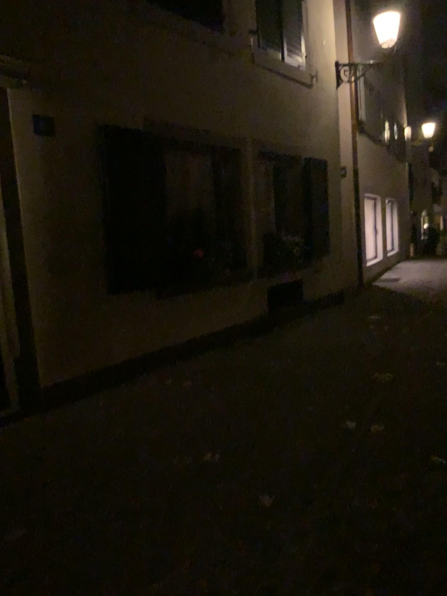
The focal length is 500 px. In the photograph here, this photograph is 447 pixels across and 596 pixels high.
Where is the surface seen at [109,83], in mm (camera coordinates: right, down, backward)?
(-1027, -1885, -4574)

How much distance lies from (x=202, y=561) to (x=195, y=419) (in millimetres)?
1548

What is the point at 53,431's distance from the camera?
12.1ft

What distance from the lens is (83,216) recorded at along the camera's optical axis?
4410 millimetres

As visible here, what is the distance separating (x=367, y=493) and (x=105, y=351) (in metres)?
2.75

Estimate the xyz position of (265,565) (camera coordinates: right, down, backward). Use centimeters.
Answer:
(19, 123, -226)

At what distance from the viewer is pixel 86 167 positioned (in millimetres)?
4410

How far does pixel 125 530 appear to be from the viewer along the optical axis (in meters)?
2.52

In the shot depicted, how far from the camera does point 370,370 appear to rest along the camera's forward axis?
4746 mm

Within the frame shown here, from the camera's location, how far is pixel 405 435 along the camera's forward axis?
3391 mm

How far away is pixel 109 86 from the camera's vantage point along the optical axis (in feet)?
15.0

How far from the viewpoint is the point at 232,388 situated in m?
4.40

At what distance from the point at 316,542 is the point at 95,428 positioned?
1.92 m

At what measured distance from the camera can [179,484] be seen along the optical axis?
291 centimetres

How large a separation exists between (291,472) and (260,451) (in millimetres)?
320

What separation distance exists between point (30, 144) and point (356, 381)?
3360 mm

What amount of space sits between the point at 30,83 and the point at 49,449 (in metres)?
2.75

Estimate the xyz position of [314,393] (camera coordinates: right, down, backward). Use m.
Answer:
(0.77, 0.86, -4.25)
